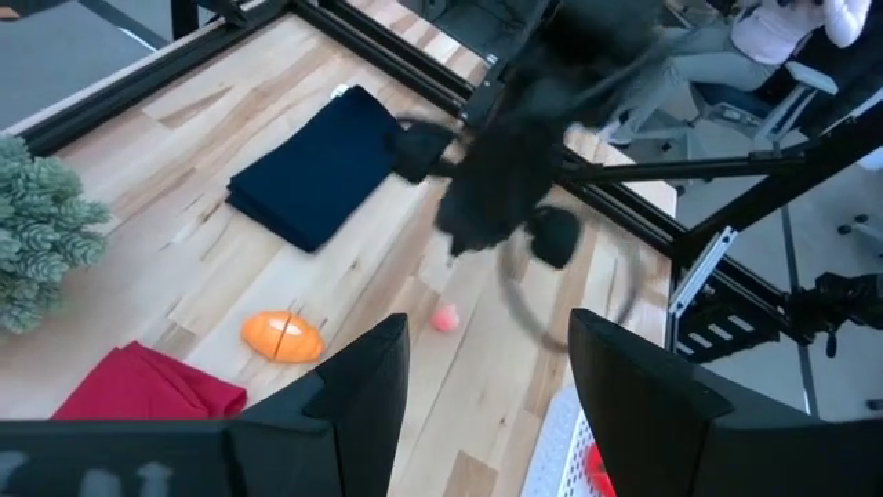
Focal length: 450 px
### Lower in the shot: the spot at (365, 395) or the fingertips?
The spot at (365, 395) is lower in the shot.

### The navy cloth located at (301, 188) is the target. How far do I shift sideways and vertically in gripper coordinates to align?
Aligning the claw with the navy cloth located at (301, 188) in gripper coordinates takes 17.6 cm to the left and 4.9 cm down.

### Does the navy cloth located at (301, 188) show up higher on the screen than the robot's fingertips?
Yes.

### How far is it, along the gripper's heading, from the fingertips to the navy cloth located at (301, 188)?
In the gripper's forward direction, the gap from the tips to the navy cloth located at (301, 188) measures 40.7 cm.

